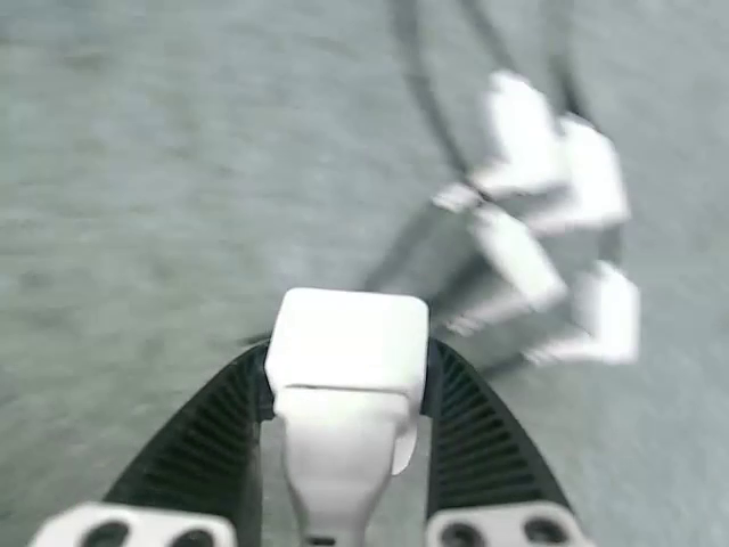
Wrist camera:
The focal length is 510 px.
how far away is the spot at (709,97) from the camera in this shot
31.8 centimeters
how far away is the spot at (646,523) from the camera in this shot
41.4 centimeters
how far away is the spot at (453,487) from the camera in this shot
8.4 centimeters
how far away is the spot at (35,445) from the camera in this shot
24.3 centimeters
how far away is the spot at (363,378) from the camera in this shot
11.3 centimeters
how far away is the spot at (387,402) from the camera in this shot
11.0 centimeters
